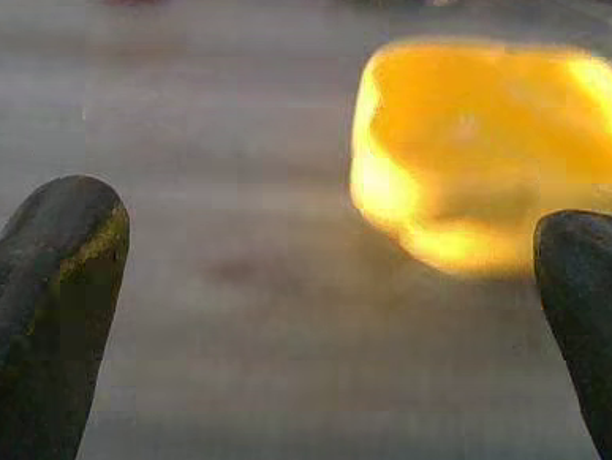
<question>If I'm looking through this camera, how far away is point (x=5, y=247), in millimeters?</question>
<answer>77</answer>
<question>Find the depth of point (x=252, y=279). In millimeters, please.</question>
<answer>209</answer>
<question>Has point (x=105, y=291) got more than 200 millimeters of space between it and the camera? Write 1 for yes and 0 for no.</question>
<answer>0</answer>
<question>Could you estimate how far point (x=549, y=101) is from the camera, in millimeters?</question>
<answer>254</answer>
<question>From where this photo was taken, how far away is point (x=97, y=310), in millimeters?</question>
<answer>89</answer>
